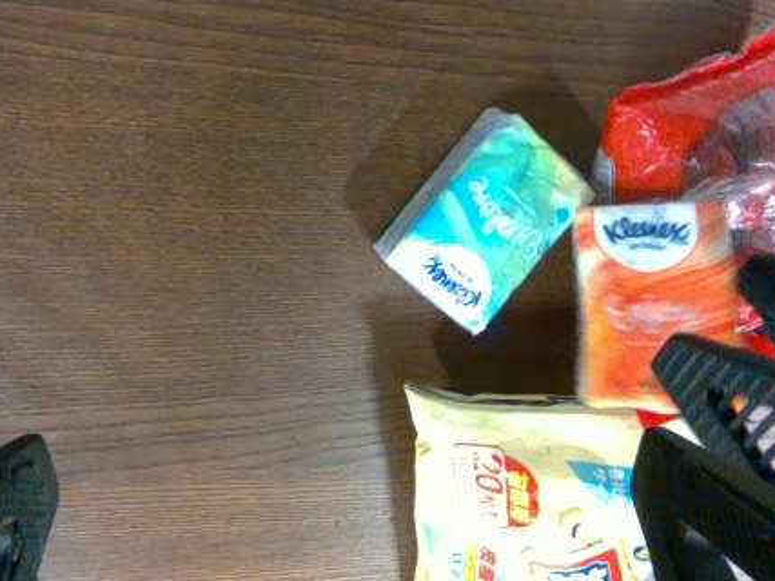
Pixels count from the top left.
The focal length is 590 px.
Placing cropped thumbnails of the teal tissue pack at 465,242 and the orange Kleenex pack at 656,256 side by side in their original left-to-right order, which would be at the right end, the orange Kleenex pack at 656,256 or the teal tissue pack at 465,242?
the orange Kleenex pack
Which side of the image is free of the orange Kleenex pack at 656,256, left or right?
left
